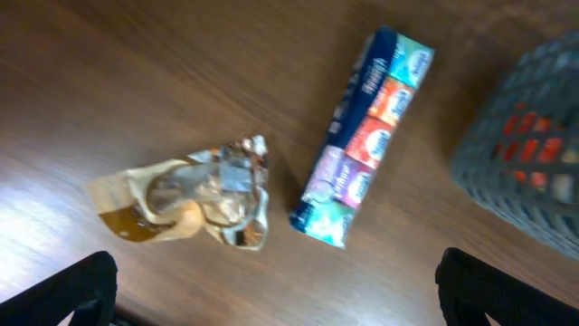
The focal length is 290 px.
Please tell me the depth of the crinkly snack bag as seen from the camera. 36.2 cm.
